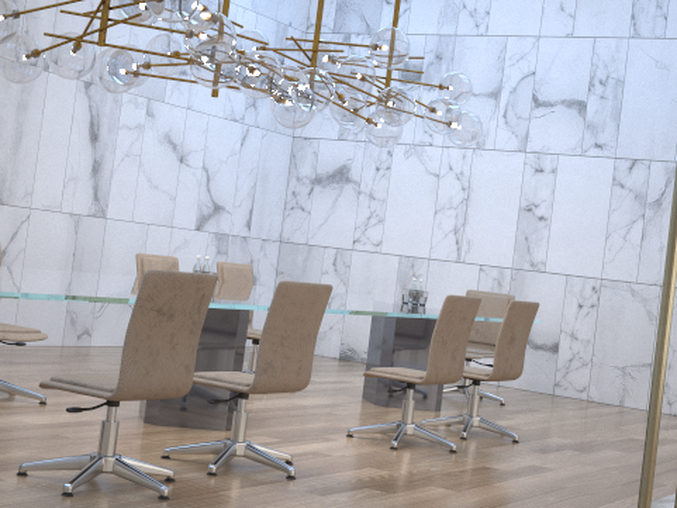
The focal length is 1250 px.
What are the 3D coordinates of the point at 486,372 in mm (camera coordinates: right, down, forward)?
(1052, 840, 8859)

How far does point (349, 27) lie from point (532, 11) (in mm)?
2300

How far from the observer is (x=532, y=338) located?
13.0m

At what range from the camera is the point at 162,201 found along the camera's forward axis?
42.4 feet

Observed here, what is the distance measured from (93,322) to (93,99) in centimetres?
216

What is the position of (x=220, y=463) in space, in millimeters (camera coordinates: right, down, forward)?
(-585, 1041, 6262)

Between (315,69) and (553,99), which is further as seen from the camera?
(553,99)

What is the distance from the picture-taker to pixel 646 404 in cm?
1235

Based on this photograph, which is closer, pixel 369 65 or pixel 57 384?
pixel 57 384

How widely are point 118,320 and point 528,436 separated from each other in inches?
196

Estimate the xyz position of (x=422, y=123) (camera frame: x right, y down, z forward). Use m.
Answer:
(0.95, -1.46, 13.89)

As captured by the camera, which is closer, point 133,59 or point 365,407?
point 133,59

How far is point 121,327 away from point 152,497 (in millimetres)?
7211

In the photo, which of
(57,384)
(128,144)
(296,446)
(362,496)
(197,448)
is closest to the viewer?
(57,384)

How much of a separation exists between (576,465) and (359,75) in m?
3.11

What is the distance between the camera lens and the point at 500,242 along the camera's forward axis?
43.6ft

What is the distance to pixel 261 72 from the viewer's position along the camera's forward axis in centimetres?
718

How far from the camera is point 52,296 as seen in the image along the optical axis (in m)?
5.38

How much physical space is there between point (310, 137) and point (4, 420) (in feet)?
26.2

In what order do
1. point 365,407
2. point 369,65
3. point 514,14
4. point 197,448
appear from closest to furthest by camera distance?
point 197,448 < point 369,65 < point 365,407 < point 514,14

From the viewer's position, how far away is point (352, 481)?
21.2ft

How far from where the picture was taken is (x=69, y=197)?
1179cm

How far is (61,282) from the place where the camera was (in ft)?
21.9
